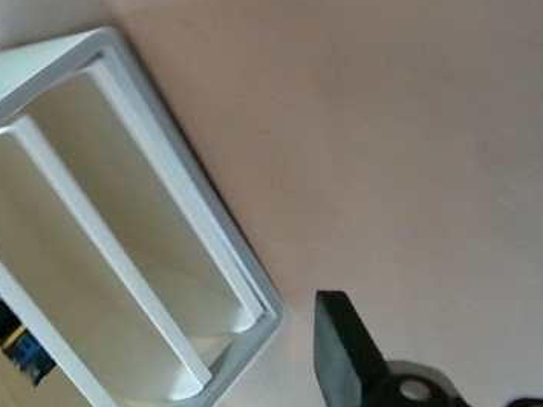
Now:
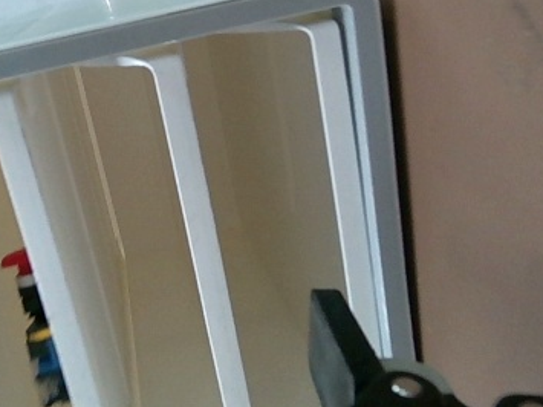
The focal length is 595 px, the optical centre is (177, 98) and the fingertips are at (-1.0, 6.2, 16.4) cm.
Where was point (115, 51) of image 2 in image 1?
out of view
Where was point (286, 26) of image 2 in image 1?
[77, 71]
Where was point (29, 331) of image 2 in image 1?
[0, 342]
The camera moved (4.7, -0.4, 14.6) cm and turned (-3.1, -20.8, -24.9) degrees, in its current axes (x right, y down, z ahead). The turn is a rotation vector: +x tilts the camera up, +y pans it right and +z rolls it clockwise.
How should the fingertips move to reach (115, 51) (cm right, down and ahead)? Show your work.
Match in image 1: out of view, so can't triangulate
Depth ≈ 22.1 cm
Right of the camera = (x - centre x) · depth / focal length = (115 - 177) · 22.1 / 595 = -2.3 cm
Down from the camera = (y - centre y) · depth / focal length = (51 - 98) · 22.1 / 595 = -1.7 cm
From the fingertips = (right, down, depth) - fingertips = (-2.3, -1.7, 22.1) - (-1.0, 6.2, 16.4) = (-1.3, -7.9, 5.7) cm
Between the fingers? no
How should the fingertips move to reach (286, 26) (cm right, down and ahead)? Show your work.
Match in image 1: (77, 71)
Lens distortion: small
Without the rotation = (77, 71) rotated by (3.1, 20.8, 24.9) degrees = (317, 46)
Shift in x = 317 - 286 = 31 px
Pixels from centre = 317 - 177 = 140 px
Depth = (focal length · move right - pixels from centre · move ahead) / shift = (595 · 4.7 - 140 · 14.6) / 31 = (2796.5 - 2044) / 31 = 752.5 / 31 = 24.3 cm
Right of the camera = (x - centre x) · depth / focal length = (286 - 177) · 24.3 / 595 = 4.5 cm
Down from the camera = (y - centre y) · depth / focal length = (26 - 98) · 24.3 / 595 = -2.9 cm
From the fingertips = (right, down, depth) - fingertips = (4.5, -2.9, 24.3) - (-1.0, 6.2, 16.4) = (5.5, -9.1, 7.9) cm
Between the fingers? no
